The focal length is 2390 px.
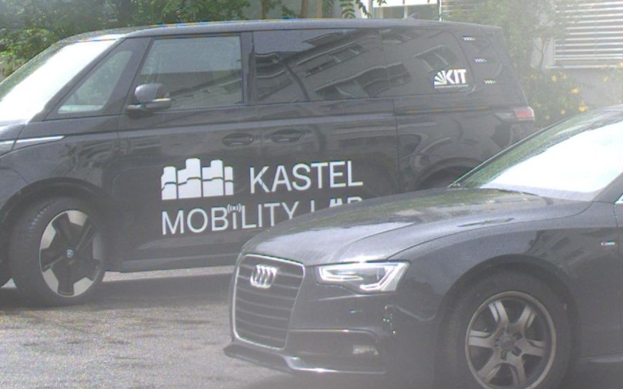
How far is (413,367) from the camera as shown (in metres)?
10.6

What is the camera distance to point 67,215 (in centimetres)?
1577

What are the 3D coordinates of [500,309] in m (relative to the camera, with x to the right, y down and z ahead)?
(0.84, 0.51, 10.63)

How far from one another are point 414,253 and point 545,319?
70 cm

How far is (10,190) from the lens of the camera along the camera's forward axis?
15594mm

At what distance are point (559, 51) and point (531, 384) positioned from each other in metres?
19.8

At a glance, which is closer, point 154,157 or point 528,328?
point 528,328

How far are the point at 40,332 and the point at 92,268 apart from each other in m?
1.83

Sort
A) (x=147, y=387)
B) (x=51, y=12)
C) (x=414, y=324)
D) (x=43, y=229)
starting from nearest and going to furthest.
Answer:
1. (x=414, y=324)
2. (x=147, y=387)
3. (x=43, y=229)
4. (x=51, y=12)

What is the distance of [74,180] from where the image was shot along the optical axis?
52.2 ft

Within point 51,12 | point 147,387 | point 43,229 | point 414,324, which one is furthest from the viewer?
point 51,12

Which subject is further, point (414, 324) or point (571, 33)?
point (571, 33)

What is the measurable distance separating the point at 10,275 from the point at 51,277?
27 cm

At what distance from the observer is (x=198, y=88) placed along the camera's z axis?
1797 cm

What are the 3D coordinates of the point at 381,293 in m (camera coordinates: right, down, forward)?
(0.31, 0.44, 10.59)

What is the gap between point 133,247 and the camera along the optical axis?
16.1 meters

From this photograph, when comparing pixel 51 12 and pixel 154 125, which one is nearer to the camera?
pixel 154 125

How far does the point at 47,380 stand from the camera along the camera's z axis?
39.4ft

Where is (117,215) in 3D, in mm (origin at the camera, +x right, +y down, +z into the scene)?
(-1302, 142, 16058)

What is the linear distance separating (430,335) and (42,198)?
5.78m

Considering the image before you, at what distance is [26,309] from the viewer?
15.8 metres

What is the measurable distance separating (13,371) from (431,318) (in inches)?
110

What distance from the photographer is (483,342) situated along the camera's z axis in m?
10.6
